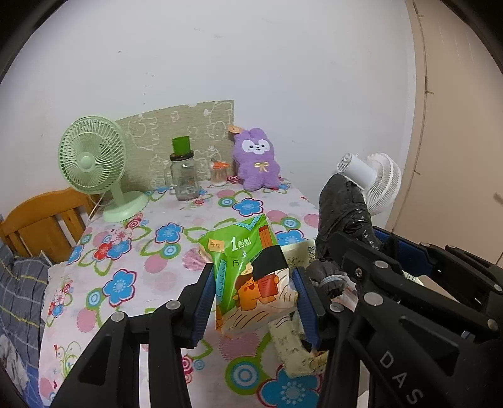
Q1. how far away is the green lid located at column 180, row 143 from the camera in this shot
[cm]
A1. 48.4

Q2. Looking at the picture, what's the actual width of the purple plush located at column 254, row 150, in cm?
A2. 11.9

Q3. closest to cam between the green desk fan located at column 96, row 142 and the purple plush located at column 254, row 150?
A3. green desk fan

